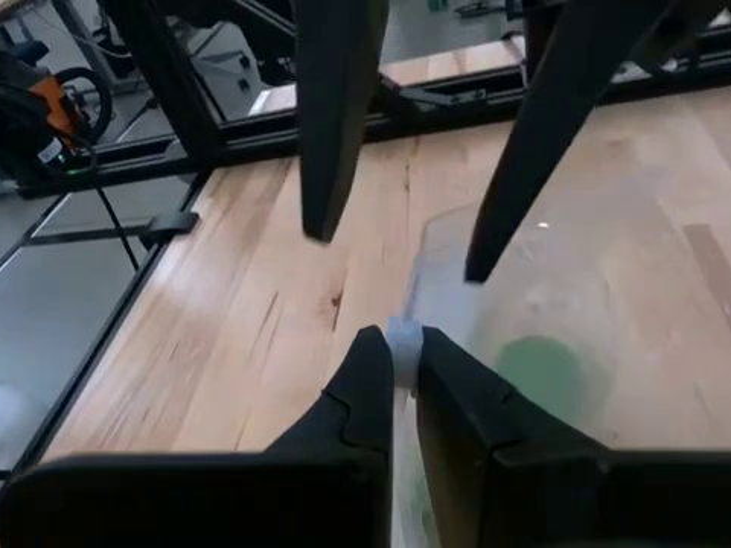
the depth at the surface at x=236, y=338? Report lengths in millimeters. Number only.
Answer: 344
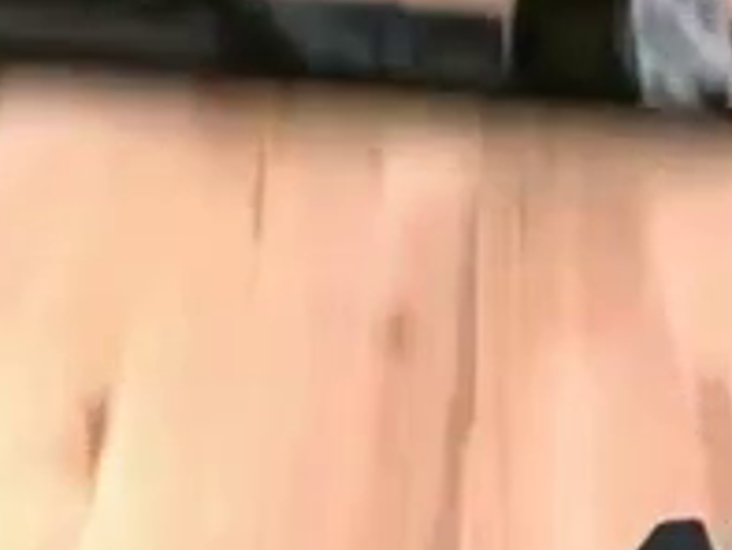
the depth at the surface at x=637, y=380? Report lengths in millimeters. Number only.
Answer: 469
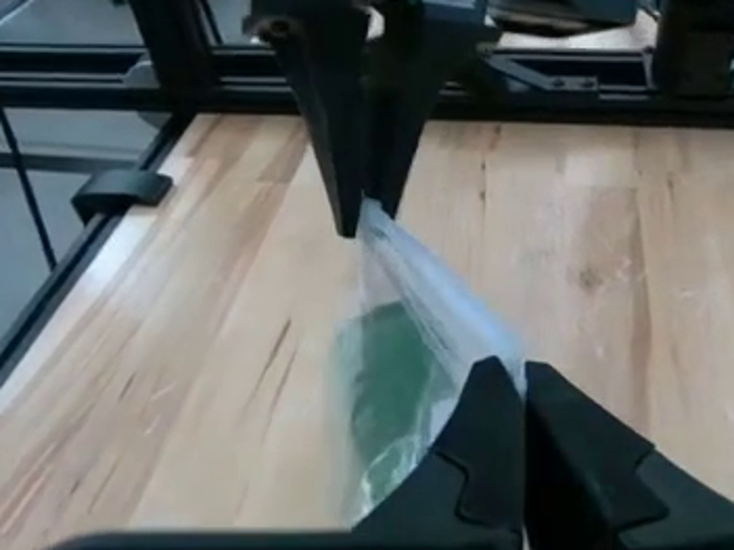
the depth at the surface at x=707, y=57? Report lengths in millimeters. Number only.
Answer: 416
